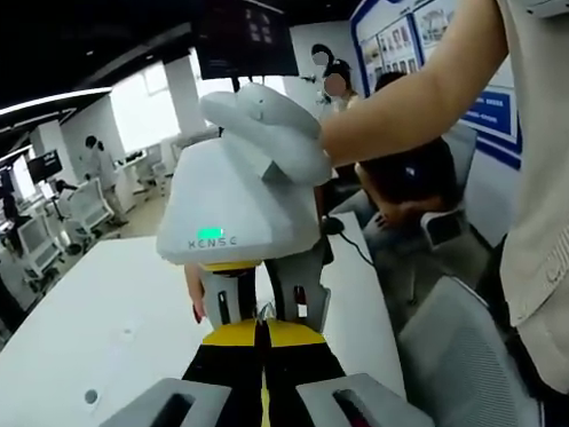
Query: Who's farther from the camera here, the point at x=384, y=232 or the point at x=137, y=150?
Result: point at x=137, y=150
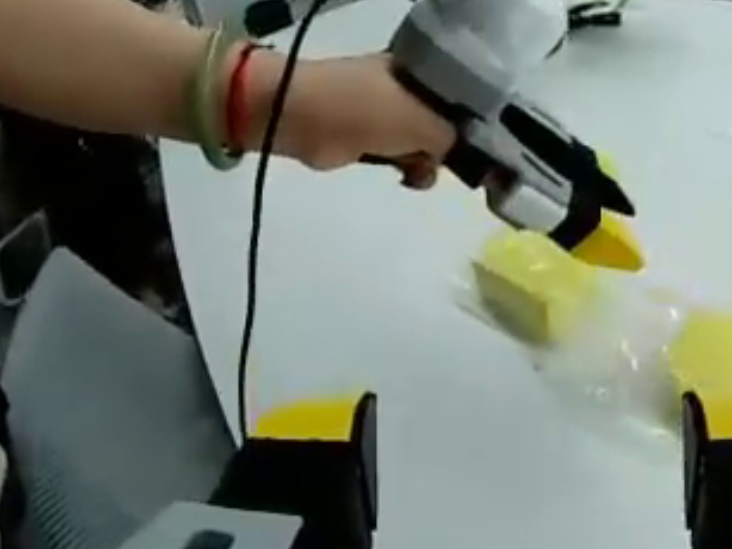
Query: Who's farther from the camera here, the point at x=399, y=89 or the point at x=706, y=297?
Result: point at x=706, y=297
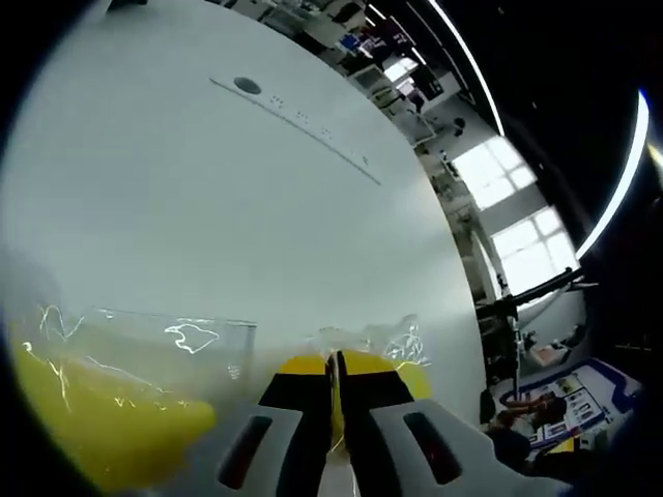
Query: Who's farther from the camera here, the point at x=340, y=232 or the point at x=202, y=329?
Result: point at x=340, y=232
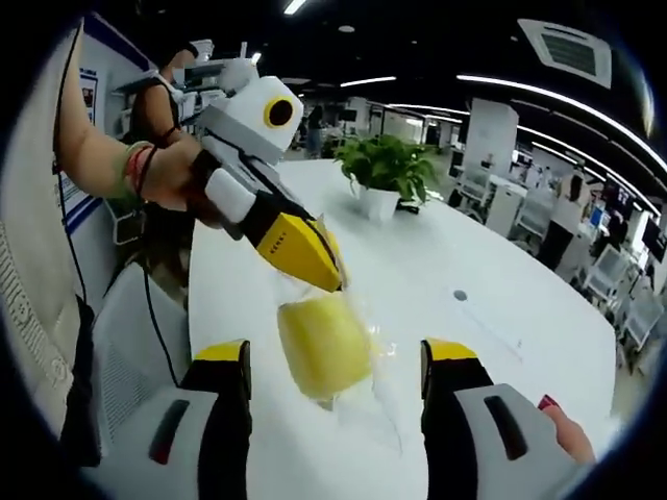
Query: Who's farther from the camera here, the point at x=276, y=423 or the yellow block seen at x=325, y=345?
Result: point at x=276, y=423
